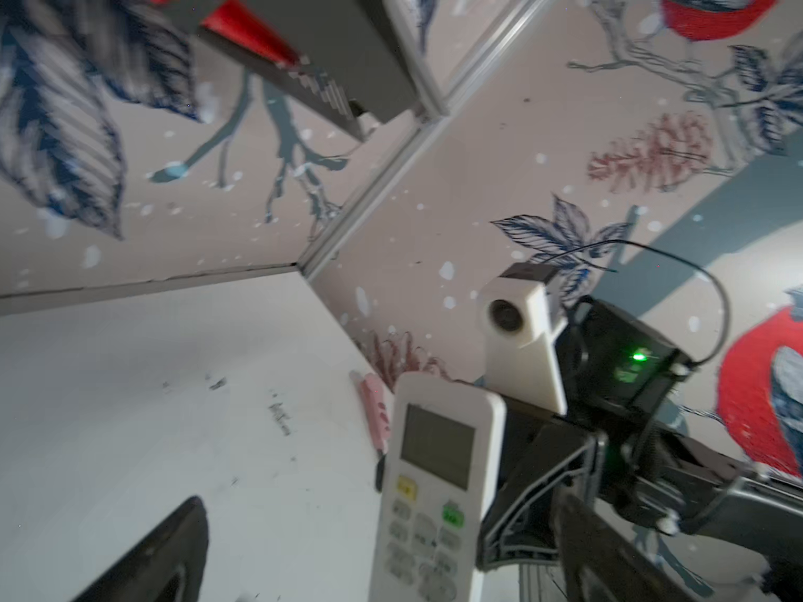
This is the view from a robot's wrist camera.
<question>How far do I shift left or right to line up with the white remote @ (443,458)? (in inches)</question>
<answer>1.2 inches right or so.</answer>
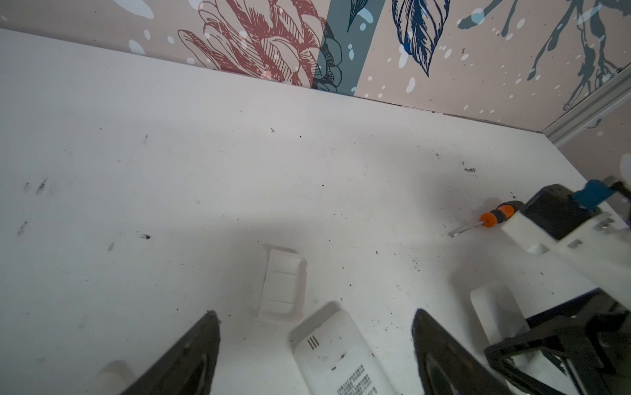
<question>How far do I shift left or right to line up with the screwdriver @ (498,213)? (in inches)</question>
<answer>10.3 inches right or so.</answer>
